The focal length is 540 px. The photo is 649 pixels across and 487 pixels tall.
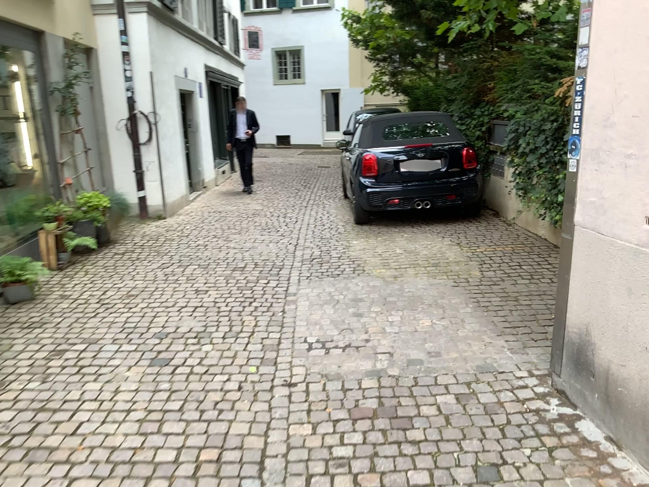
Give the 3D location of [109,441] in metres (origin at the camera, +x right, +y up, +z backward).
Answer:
(-0.97, -0.91, -2.48)

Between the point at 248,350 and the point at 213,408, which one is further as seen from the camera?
the point at 248,350

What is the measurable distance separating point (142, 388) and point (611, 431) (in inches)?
92.0

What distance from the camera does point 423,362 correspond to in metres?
3.15

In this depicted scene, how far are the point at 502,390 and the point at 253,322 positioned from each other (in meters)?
1.81

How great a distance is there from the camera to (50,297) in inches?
175

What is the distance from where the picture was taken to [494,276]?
4.65 metres

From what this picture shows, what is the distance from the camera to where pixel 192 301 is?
432 centimetres

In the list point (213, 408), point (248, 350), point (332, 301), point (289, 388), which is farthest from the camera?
point (332, 301)

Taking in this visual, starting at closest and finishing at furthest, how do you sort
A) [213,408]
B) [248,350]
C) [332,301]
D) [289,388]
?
1. [213,408]
2. [289,388]
3. [248,350]
4. [332,301]

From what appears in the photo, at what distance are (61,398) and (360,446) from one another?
5.30ft

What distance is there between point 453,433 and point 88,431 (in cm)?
171

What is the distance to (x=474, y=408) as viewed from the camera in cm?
265

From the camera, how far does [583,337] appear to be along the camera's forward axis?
2.52 m

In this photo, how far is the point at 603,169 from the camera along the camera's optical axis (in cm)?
231

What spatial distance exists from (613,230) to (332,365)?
5.50 feet

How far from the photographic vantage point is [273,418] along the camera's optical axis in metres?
2.66

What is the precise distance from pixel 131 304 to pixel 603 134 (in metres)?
3.48

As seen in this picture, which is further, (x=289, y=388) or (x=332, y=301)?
(x=332, y=301)

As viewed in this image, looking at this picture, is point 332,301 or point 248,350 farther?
point 332,301

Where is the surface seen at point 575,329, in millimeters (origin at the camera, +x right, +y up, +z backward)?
(1231, -412, -2584)

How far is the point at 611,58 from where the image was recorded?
7.27 ft

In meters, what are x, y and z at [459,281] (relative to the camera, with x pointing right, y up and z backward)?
(1.19, -0.32, -4.57)
